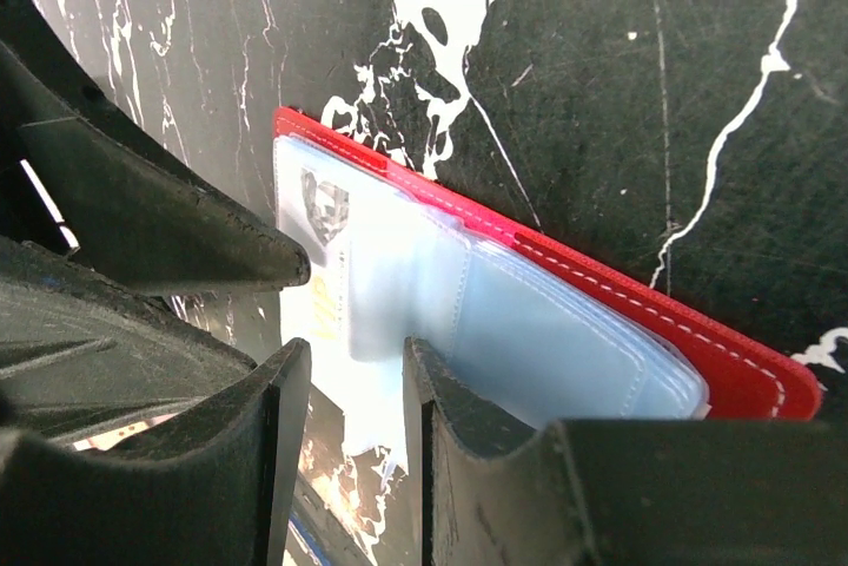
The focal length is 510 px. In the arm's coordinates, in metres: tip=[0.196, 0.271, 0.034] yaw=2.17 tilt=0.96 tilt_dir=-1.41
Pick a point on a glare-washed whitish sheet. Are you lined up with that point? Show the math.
Glare-washed whitish sheet: at (350, 407)
Spot straight below the gripper: (376, 337)
Gap right in the image ≈ -0.015 m
Gap up in the image ≈ -0.039 m
Image right, in the arm's axes = (cos(yaw), sin(yaw)) = (cos(2.17), sin(2.17)) = (-0.564, 0.826)
Image up, in the arm's axes = (-sin(yaw), cos(yaw)) = (-0.826, -0.564)
Move = gap right × image right + gap up × image up = -0.015 × (-0.564, 0.826) + (-0.039) × (-0.826, -0.564) = (0.041, 0.010) m
Target = tip + move = (0.196, 0.271) + (0.041, 0.010) = (0.237, 0.281) m
Distance to move = √(0.041² + 0.010²) = 0.042 m
Lined up (within 0.02 m)? 0.042 ≥ 0.02, so no
